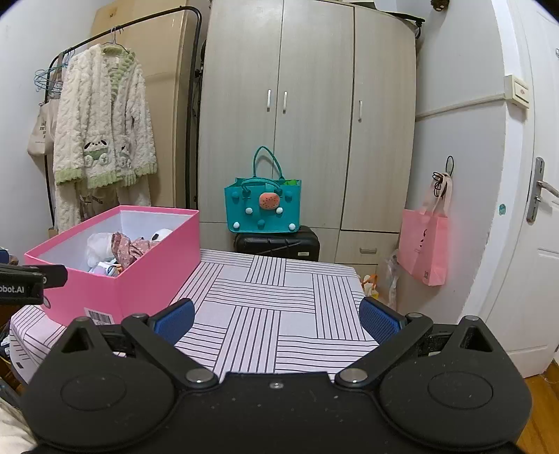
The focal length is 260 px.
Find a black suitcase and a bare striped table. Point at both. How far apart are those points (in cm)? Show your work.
Black suitcase: pixel (278, 244), depth ≈ 102.8 cm
Bare striped table: pixel (280, 297), depth ≈ 42.7 cm
Gap across the image ≈ 7.9 cm
Depth gap = 102.8 - 42.7 = 60.1 cm
Straight-line distance = sqrt(gap across the image^2 + depth gap^2) = sqrt(7.9^2 + 60.1^2) = 60.6 cm
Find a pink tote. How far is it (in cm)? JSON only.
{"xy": [425, 251], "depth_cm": 87.8}
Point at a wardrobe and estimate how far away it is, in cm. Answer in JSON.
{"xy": [307, 115], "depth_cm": 105.6}
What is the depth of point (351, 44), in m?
0.923
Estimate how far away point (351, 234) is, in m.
1.261
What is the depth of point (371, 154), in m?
1.118
